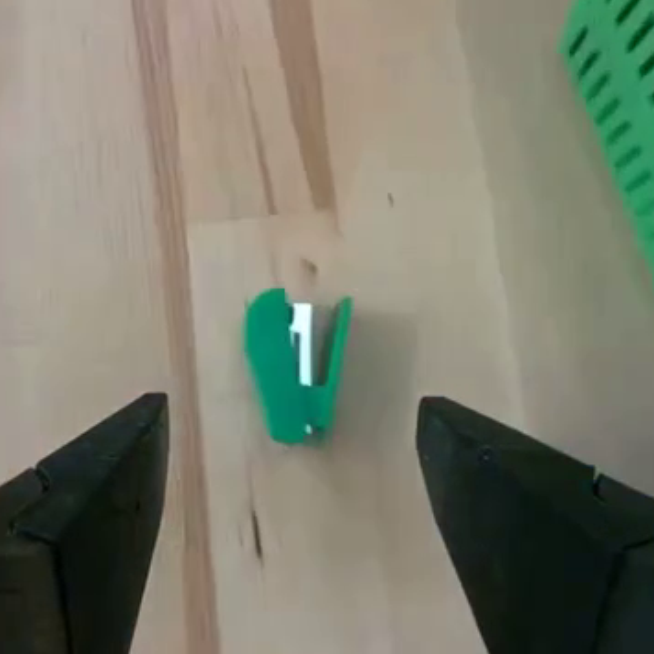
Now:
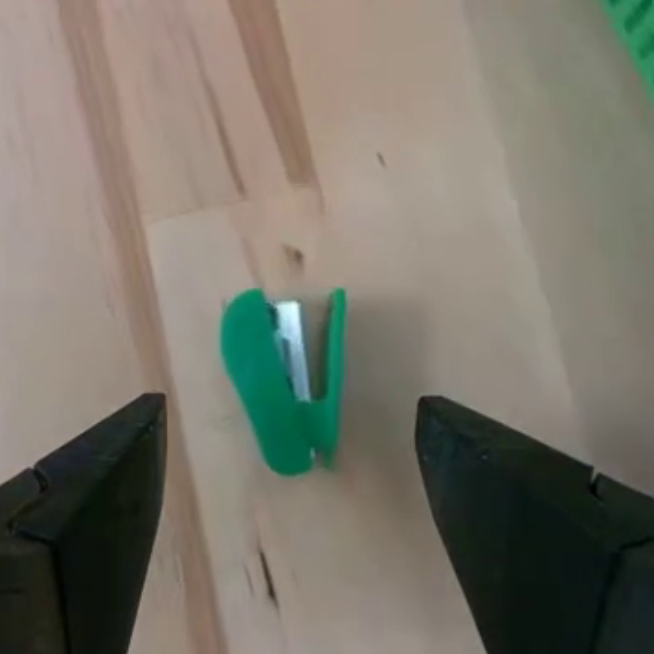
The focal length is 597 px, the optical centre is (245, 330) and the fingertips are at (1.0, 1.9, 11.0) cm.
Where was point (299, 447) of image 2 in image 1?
[297, 423]
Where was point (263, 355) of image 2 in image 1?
[278, 343]
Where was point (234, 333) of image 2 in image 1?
[255, 322]
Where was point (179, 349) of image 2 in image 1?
[204, 333]
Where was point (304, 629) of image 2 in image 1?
[286, 587]
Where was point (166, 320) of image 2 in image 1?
[196, 307]
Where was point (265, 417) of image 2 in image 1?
[272, 395]
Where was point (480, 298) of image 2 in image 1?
[461, 320]
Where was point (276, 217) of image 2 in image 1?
[298, 234]
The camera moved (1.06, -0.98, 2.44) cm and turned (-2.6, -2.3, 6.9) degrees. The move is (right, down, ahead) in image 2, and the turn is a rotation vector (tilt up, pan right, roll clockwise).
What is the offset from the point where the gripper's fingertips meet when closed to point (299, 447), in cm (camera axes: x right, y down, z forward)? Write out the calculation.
Same point in image 1: (297, 423)
Lens distortion: small
Corrected for the turn = (297, 423) rotated by (2.6, 2.3, -6.9) degrees = (330, 388)
Shift in y = 388 - 447 = -59 px
Pixels from centre = 388 - 330 = 58 px
Depth = (focal length * move down - pixels from centre * move ahead) / shift = (597 * (-0.98) - 58 * 2.44) / (-59) = (-585.06 - 141.52) / (-59) = -726.58 / (-59) = 12.3 cm
Right of the camera = (x - centre x) * depth / focal length = (299 - 245) * 12.3 / 597 = 1.1 cm
Down from the camera = (y - centre y) * depth / focal length = (447 - 330) * 12.3 / 597 = 2.4 cm
Offset = (right, down, depth) - fingertips = (1.1, 2.4, 12.3) - (1.0, 1.9, 11.0) = (0.1, 0.5, 1.3) cm
Is that point where the fingertips would close? maybe
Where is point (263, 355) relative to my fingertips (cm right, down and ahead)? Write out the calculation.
Same point in image 1: (278, 343)
Lens distortion: small
Corrected for the turn = (278, 343) rotated by (2.6, 2.3, -6.9) degrees = (302, 310)
Shift in y = 310 - 355 = -45 px
Pixels from centre = 310 - 330 = -20 px
Depth = (focal length * move down - pixels from centre * move ahead) / shift = (597 * (-0.98) - (-20) * 2.44) / (-45) = (-585.06 - (-48.8)) / (-45) = -536.26 / (-45) = 11.9 cm
Right of the camera = (x - centre x) * depth / focal length = (263 - 245) * 11.9 / 597 = 0.4 cm
Down from the camera = (y - centre y) * depth / focal length = (355 - 330) * 11.9 / 597 = 0.5 cm
Offset = (right, down, depth) - fingertips = (0.4, 0.5, 11.9) - (1.0, 1.9, 11.0) = (-0.6, -1.4, 0.9) cm
Is that point where the fingertips would close? maybe
